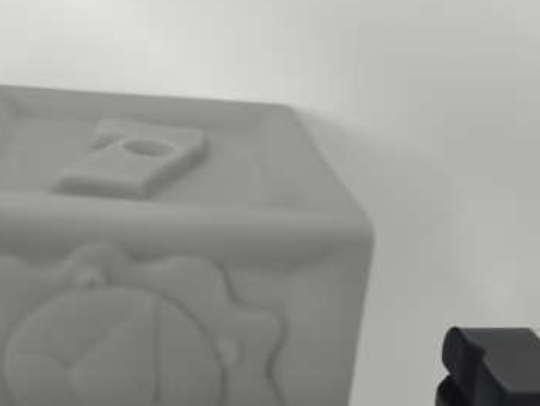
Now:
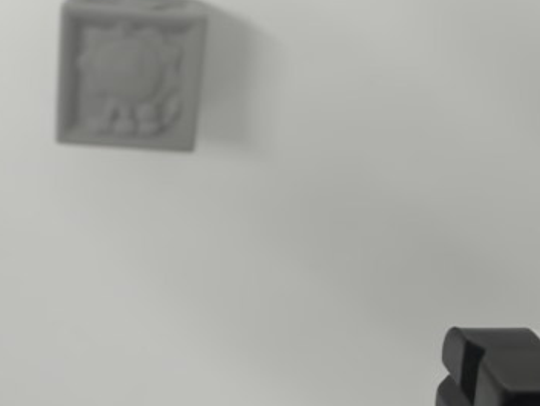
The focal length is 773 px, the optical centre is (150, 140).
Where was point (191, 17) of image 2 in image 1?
[325, 221]
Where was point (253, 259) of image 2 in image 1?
out of view
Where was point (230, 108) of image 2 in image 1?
[363, 353]
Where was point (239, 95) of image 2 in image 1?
[387, 326]
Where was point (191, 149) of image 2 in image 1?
out of view
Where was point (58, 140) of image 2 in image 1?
out of view
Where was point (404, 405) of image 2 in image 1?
out of view
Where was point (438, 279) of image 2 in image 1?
out of view
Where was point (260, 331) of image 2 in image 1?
out of view
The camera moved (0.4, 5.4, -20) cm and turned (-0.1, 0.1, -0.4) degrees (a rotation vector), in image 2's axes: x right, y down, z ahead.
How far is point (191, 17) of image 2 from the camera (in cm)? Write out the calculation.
In image 1: (325, 221)
Lens distortion: small
With the camera's turn undone = (325, 221) rotated by (0.1, -0.1, 0.4) degrees = (323, 221)
Parallax in y = 221 - 17 = 204 px
Pixels from centre = 221 - 140 = 81 px
Depth = (focal length * move down - pixels from centre * move ahead) / parallax = (773 * 5.4 - 81 * (-20)) / 204 = (4174.2 - (-1620)) / 204 = 5794.2 / 204 = 28.4 cm
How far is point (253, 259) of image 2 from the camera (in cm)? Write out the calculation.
In image 1: out of view, so can't triangulate
Estimated depth ≈ 36.6 cm
